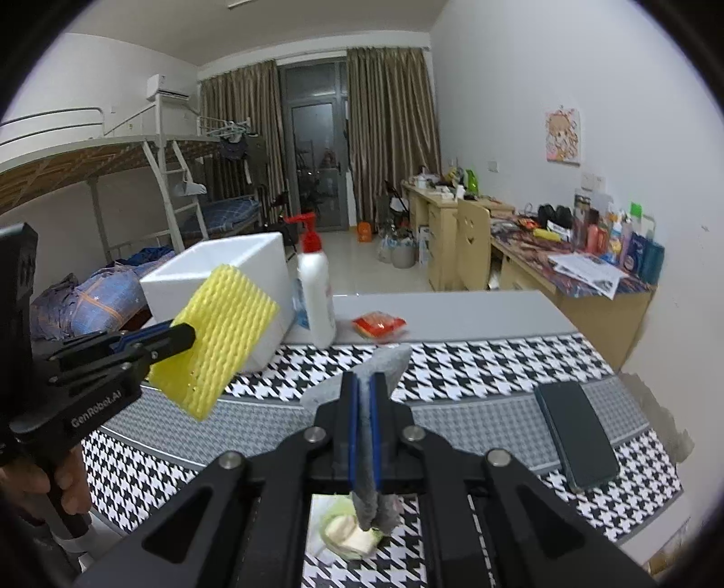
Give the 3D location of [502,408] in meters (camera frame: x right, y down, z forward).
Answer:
(0.171, 0.123, 0.294)

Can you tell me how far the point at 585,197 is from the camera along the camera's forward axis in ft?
2.509

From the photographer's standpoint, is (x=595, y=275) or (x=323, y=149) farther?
(x=323, y=149)

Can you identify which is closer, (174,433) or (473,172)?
(174,433)

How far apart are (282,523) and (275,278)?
0.400 m

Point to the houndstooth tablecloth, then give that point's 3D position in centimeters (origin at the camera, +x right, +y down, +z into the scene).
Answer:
(498,362), at (19.9, 7.9, 36.7)

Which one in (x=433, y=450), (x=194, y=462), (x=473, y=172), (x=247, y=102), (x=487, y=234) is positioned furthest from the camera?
(x=247, y=102)

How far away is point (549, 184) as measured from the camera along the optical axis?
3.908ft

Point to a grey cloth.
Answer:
(367, 452)

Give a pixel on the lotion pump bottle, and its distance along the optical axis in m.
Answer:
(316,293), 0.377 m

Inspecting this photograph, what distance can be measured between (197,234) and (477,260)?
2909 millimetres

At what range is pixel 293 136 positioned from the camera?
10.752ft

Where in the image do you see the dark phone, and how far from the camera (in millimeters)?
(575, 434), 223 millimeters

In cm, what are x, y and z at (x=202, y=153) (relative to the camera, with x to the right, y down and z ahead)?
(-199.5, -193.7, 263.7)

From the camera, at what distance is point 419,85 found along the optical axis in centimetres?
276.2

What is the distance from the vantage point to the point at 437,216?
1789 millimetres

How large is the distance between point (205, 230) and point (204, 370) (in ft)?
7.128

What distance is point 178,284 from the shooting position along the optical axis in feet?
0.972

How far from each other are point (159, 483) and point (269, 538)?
31.0cm

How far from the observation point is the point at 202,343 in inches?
6.92

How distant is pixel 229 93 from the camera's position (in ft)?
8.924
